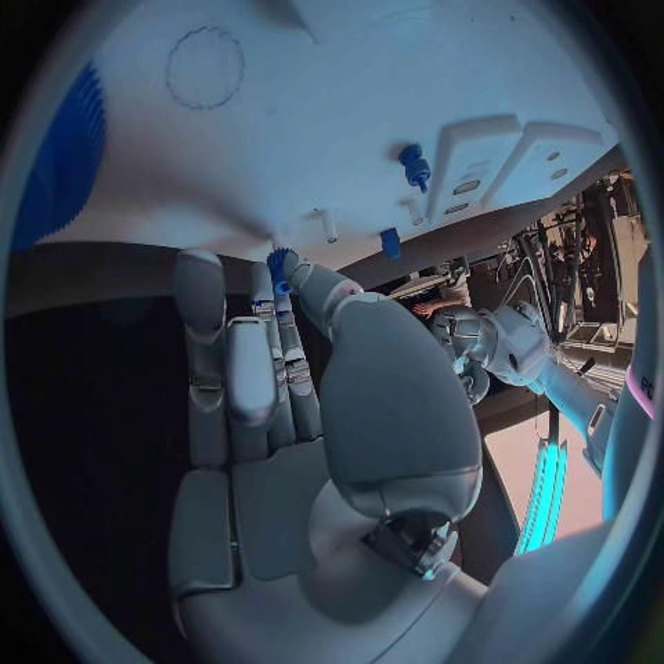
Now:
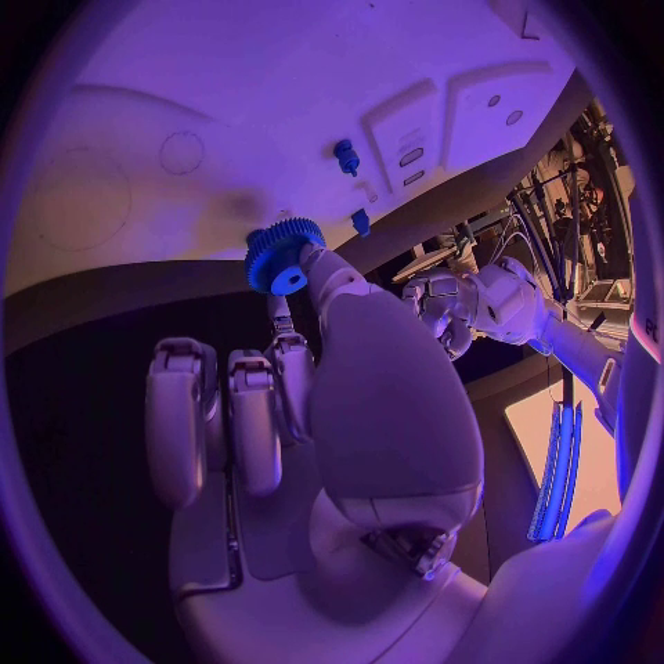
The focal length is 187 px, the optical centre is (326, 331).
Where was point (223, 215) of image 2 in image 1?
[241, 196]
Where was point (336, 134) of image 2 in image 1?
[410, 137]
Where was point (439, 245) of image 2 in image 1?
[433, 271]
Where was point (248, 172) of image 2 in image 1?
[294, 141]
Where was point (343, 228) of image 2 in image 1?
[367, 245]
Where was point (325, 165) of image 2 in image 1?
[383, 169]
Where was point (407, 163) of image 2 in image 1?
[460, 193]
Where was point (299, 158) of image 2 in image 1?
[362, 147]
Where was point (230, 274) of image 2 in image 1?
[229, 274]
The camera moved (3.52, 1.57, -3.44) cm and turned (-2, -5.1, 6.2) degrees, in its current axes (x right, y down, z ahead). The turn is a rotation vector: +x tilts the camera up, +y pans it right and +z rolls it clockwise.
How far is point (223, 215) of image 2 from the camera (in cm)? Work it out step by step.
In image 1: (241, 196)
Lens distortion: too large to triangulate
Depth by eye ≈ 12.2 cm
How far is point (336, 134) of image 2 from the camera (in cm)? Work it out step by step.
In image 1: (410, 137)
Lens distortion: too large to triangulate
Depth by eye ≈ 9.8 cm
